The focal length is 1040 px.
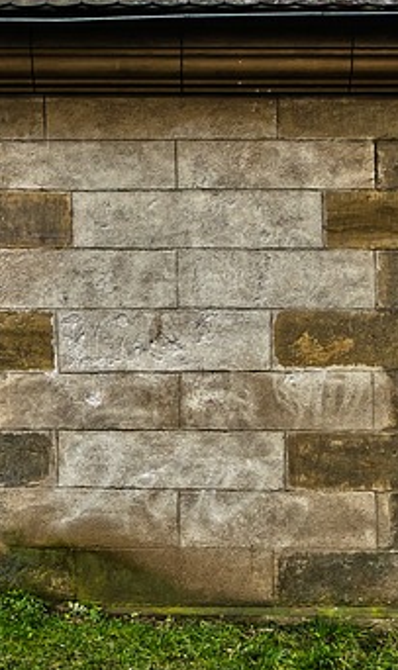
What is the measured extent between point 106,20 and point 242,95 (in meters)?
0.79

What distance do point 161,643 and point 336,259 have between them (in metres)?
2.01

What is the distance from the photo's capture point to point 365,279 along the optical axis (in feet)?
17.2

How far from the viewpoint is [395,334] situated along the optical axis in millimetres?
5270

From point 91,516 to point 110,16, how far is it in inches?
97.6

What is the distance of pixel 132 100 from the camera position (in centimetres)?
520

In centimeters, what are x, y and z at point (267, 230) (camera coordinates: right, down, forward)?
(35, -53, 524)

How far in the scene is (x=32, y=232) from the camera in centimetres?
524

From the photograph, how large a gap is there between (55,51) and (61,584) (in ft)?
8.73

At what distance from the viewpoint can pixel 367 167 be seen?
521 centimetres

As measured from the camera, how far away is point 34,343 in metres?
5.27

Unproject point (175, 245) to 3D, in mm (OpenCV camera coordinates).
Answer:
(-119, -451, 5238)

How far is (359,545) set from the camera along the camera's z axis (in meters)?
5.33

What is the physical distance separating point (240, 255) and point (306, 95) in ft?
2.88

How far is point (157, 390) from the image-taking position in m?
5.28

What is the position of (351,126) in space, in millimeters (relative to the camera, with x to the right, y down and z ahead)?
(773, -1052, 5190)

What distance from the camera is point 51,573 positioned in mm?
5373

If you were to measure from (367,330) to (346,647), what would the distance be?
1.50 metres
